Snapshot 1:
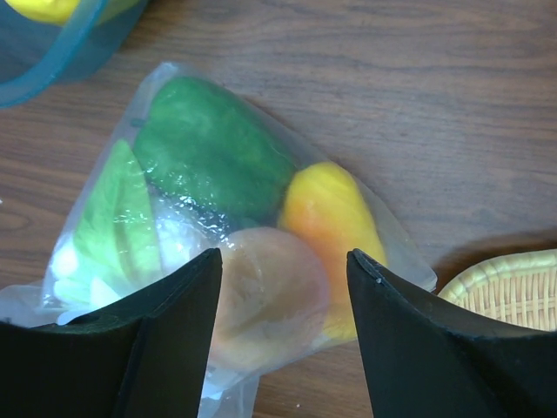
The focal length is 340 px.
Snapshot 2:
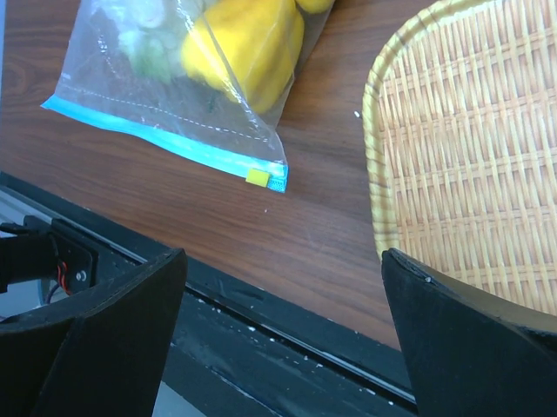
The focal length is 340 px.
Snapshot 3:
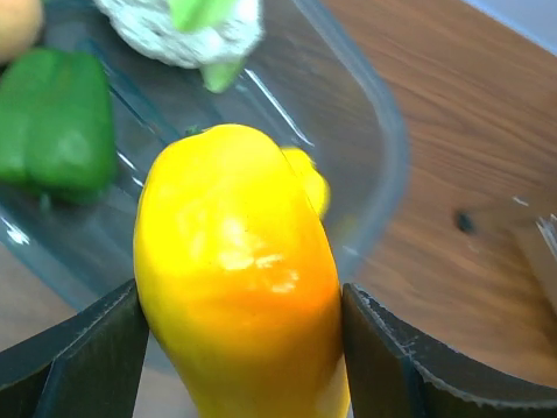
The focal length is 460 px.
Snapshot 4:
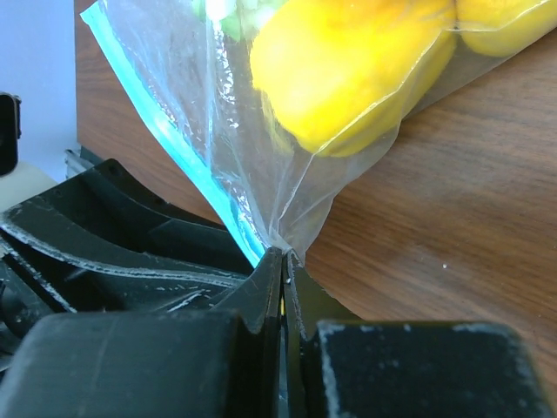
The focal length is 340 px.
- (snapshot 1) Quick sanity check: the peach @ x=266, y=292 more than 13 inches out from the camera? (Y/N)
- N
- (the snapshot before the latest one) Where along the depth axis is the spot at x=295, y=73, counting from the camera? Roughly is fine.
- 14 inches.
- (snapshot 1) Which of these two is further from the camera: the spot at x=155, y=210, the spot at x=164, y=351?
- the spot at x=155, y=210
